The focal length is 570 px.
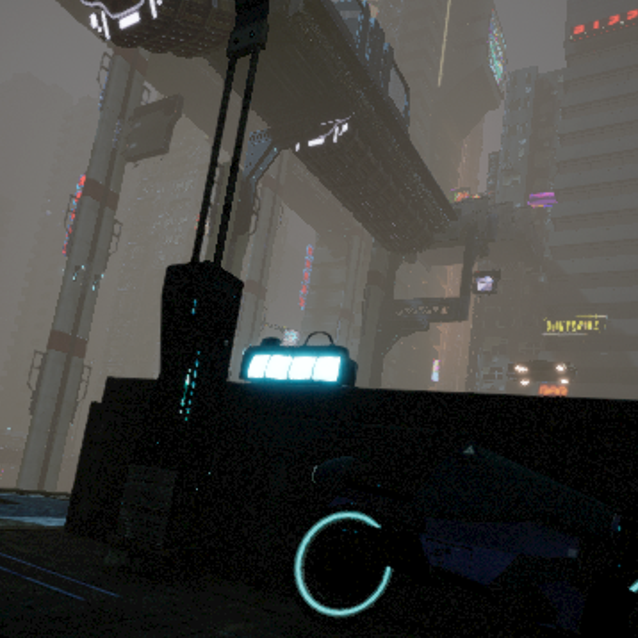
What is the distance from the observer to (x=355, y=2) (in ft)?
86.3

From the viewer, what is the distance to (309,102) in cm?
2596

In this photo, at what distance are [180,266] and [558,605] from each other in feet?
14.2

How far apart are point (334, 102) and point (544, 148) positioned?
46.4m

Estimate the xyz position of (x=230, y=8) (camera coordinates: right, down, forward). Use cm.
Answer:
(-293, -990, 1975)

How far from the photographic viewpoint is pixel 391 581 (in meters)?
3.82

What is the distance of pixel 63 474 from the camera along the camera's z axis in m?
68.8

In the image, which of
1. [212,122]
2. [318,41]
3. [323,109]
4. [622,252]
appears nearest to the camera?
[318,41]

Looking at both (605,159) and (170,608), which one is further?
(605,159)

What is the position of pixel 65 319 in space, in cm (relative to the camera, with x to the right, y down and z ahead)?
(-1403, 17, 3090)

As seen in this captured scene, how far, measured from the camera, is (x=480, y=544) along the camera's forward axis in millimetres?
3710

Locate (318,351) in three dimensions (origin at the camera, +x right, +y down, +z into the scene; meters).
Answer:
(-0.02, 0.36, 5.75)

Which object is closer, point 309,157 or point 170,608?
point 170,608

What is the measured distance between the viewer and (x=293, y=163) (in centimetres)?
5431

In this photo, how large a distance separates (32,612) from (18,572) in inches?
44.4

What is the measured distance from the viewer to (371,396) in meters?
5.29

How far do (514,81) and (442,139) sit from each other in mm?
15633

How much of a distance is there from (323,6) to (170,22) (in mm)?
6502

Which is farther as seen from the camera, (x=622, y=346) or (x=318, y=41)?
(x=622, y=346)

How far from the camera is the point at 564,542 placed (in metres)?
3.54

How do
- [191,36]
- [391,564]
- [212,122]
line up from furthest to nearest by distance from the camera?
1. [212,122]
2. [191,36]
3. [391,564]

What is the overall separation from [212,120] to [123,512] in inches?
1888

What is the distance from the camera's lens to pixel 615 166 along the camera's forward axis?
2263 inches
